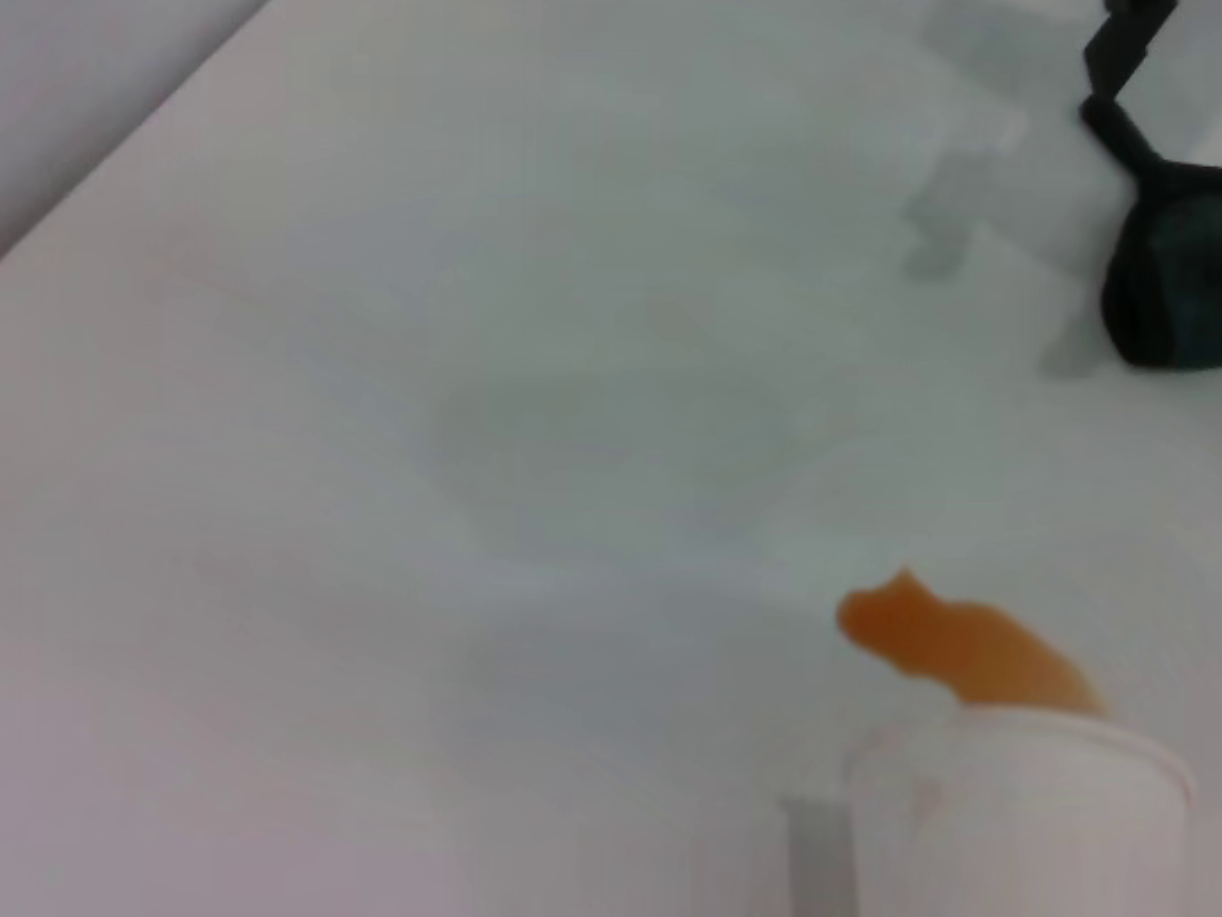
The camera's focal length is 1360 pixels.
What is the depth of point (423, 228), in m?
0.45
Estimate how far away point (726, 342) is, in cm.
43.5
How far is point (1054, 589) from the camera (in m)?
0.39
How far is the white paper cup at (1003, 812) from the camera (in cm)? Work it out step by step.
True span ≈ 6.9 cm
Edge pixels: (852, 812), (1187, 812)
Span in pixels = 1187 - 852 = 335 px
Depth = focal length * true span / span in pixels = 1360 * 6.9 / 335 = 28.0 cm
